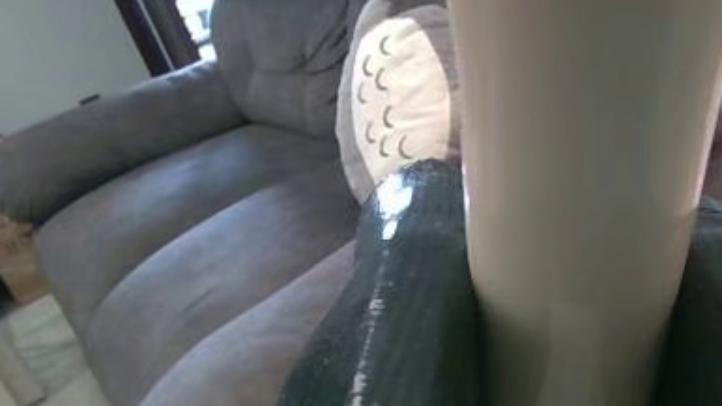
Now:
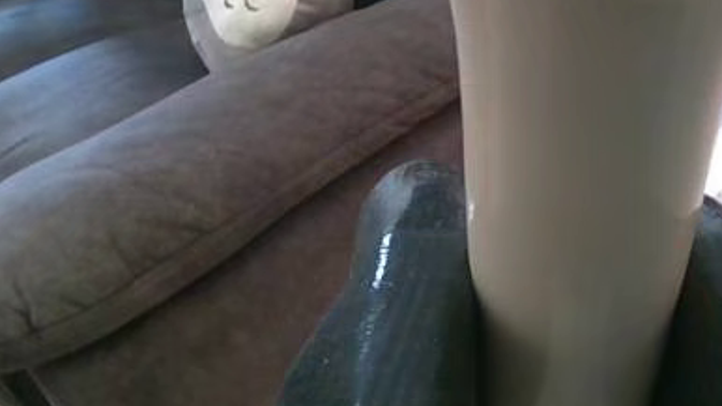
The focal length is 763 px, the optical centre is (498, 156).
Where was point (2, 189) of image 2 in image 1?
[199, 354]
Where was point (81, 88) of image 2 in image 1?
[254, 239]
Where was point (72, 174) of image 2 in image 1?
[259, 339]
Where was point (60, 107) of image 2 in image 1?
[238, 259]
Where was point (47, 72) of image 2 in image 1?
[223, 223]
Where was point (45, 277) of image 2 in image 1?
out of view
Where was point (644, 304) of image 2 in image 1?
on the gripper
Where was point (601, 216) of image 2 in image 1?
on the gripper
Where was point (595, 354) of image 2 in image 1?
on the gripper
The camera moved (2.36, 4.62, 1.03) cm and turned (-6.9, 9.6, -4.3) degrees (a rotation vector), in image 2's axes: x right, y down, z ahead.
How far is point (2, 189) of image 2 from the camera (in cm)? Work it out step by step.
Match in image 1: (199, 354)
Lens distortion: small
Corrected for the turn = (199, 354) rotated by (6.9, -9.6, 4.3) degrees = (37, 242)
Shift in y = 242 - 189 = 53 px
Pixels from centre = 242 - 156 = 86 px
Depth = (focal length · move down - pixels from centre · move ahead) / shift = (763 · 4.62 - 86 · 1.03) / 53 = (3525.06 - 88.58) / 53 = 3436.48 / 53 = 64.8 cm
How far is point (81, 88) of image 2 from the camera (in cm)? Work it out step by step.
Match in image 1: (254, 239)
Lens distortion: small
Corrected for the turn = (254, 239) rotated by (6.9, -9.6, 4.3) degrees = (103, 125)
Shift in y = 125 - 88 = 37 px
Pixels from centre = 125 - 156 = -31 px
Depth = (focal length · move down - pixels from centre · move ahead) / shift = (763 · 4.62 - (-31) · 1.03) / 37 = (3525.06 - (-31.93)) / 37 = 3556.99 / 37 = 96.1 cm
